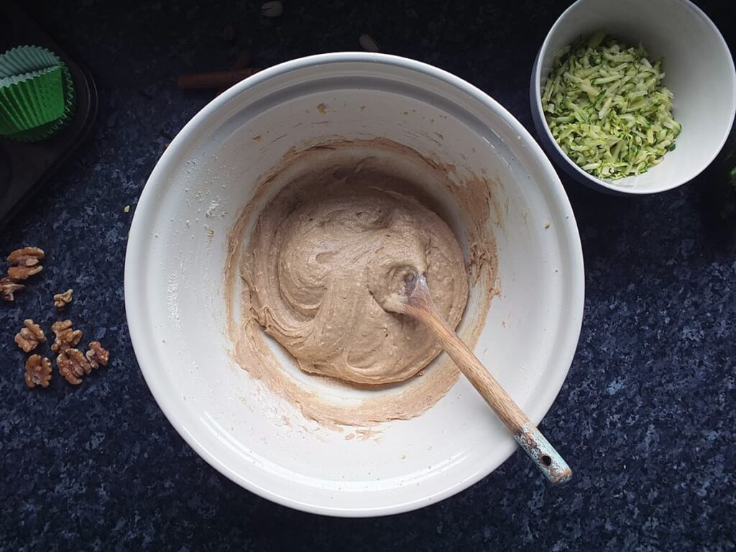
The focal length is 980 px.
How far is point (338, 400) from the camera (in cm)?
71.5
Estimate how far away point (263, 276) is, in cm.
72.6
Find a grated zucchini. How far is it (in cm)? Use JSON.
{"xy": [609, 108], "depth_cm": 71.9}
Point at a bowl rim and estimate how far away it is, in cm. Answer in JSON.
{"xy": [143, 244], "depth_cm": 62.8}
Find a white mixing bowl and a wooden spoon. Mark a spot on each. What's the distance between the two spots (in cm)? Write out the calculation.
White mixing bowl: at (198, 296), depth ≈ 67.6 cm
Wooden spoon: at (479, 377), depth ≈ 63.3 cm
Gap in the image plane ≈ 19.6 cm
Depth gap = 67.6 − 63.3 = 4.3 cm
Straight-line distance = √(gap in the image plane² + depth gap²) = √(19.6² + 4.3²) = 20.1 cm
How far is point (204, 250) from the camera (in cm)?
67.7
